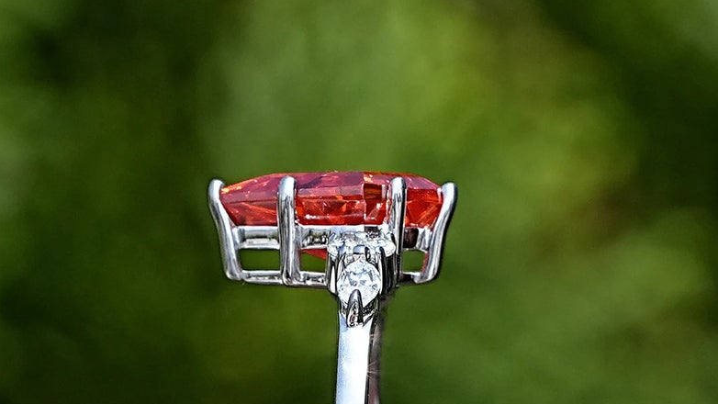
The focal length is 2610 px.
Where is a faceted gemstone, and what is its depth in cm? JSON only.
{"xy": [332, 200], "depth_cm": 12.9}
